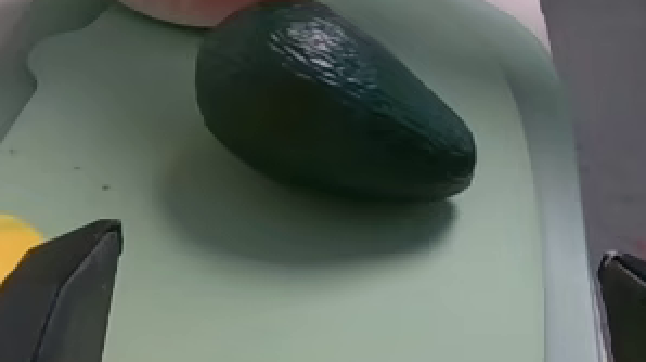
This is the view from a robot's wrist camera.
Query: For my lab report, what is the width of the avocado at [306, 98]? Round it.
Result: 5 cm
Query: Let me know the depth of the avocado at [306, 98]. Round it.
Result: 22 cm
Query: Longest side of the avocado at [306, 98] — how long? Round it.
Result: 8 cm
